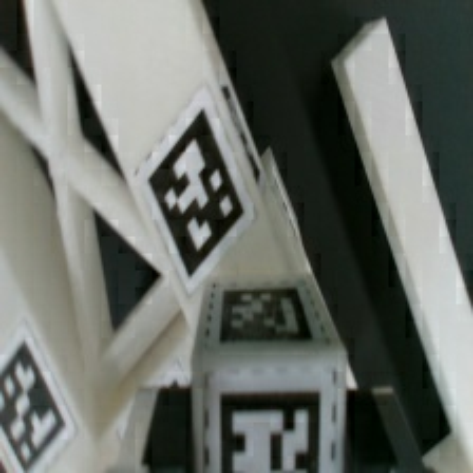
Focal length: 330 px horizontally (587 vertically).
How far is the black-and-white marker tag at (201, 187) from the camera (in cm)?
9.0
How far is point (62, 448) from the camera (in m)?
0.112
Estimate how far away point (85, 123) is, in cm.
19.3
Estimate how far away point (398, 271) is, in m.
0.196
